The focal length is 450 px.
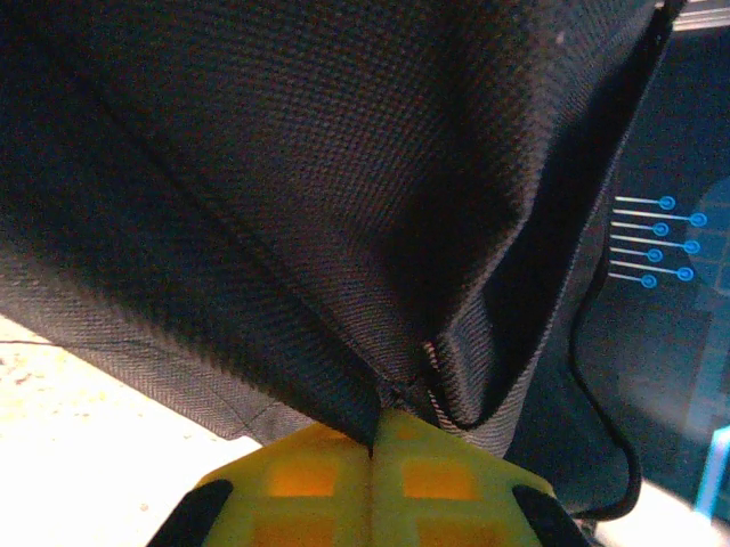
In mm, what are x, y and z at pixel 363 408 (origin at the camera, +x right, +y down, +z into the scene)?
(0, 22, 73)

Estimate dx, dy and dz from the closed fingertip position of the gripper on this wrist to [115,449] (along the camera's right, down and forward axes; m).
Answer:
(-0.082, 0.023, 0.050)

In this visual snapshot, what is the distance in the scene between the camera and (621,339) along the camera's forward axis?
639mm

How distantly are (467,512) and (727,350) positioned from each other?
0.69 meters

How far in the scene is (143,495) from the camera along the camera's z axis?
0.15 meters

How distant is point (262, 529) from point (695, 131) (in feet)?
2.41

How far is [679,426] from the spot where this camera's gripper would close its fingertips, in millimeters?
685

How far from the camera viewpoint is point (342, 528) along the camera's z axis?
2.18 inches

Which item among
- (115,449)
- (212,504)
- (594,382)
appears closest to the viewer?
(212,504)

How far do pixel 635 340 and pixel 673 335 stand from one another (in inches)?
1.80

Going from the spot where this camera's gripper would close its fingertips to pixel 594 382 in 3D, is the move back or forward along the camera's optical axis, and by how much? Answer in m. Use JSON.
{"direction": "forward", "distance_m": 0.567}

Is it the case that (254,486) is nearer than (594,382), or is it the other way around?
(254,486)

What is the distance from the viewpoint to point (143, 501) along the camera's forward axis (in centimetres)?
15.5

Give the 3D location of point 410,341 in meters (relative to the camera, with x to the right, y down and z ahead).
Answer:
(0.009, 0.013, 0.084)

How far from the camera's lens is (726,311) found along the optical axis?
0.57 metres

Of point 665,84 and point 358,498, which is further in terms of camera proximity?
point 665,84

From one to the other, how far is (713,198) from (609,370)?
0.27 meters

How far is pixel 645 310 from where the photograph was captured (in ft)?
2.04

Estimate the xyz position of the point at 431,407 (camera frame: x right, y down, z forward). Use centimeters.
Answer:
(1.3, 2.7, 9.0)

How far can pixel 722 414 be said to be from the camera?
0.57 meters

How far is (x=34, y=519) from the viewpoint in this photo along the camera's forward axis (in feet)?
0.42

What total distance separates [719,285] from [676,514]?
31.8 centimetres

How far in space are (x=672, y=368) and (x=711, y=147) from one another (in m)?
0.30

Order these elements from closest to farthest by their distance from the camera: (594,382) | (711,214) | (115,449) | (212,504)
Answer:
(212,504), (115,449), (711,214), (594,382)

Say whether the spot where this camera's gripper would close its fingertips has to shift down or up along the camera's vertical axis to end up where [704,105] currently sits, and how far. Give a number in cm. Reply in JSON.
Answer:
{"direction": "up", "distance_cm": 25.7}

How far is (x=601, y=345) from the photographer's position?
65.4 cm

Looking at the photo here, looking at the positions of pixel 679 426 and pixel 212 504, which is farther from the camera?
pixel 679 426
